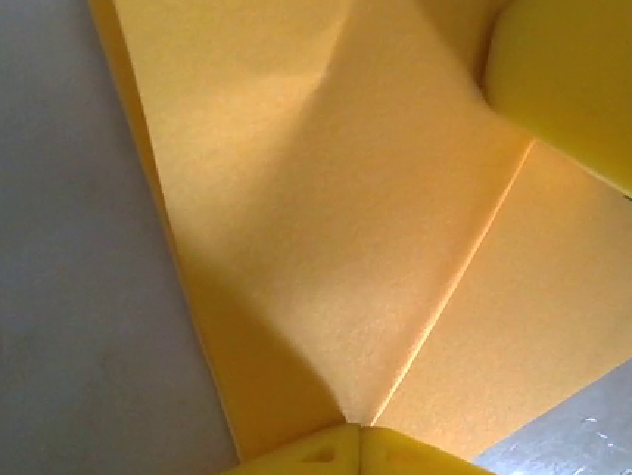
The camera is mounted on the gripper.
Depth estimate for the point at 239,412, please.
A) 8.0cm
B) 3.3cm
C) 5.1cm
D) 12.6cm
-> A
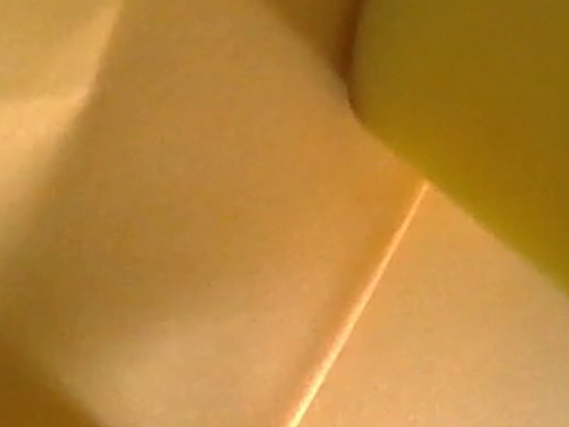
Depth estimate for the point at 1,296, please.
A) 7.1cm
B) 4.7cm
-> A
